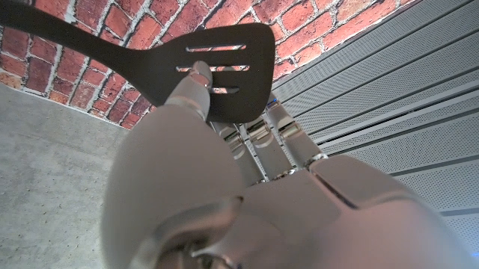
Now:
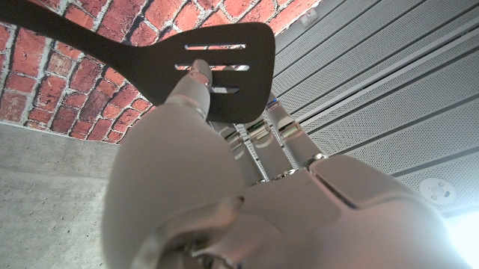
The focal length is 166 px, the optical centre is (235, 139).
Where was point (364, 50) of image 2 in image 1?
[420, 68]
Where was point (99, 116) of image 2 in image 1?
[147, 110]
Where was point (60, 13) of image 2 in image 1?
[136, 21]
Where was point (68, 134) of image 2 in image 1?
[119, 123]
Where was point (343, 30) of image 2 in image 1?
[395, 44]
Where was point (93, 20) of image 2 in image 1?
[161, 28]
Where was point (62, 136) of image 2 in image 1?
[114, 125]
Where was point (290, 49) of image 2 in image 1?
[330, 60]
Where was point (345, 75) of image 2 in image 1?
[393, 93]
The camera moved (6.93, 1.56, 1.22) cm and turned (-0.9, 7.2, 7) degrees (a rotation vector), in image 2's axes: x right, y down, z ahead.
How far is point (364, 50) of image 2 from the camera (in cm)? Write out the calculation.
Same point in image 1: (420, 68)
Lens distortion: small, but non-square pixels can throw off triangulation
Depth by eye ≈ 125.4 cm
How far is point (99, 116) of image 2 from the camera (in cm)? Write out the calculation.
Same point in image 1: (147, 110)
Lens distortion: small
With the camera's turn undone = (147, 110) rotated by (0.9, -7.2, -7) degrees = (115, 118)
Disparity in x = 115 - 99 = 16 px
Pixels from centre = 115 - 235 = -120 px
Depth = (focal length * move right - pixels from centre * move ahead) / disparity = (166 * 6.93 - (-120) * 1.22) / 16 = (1150.38 - (-146.4)) / 16 = 1296.78 / 16 = 81.0 cm
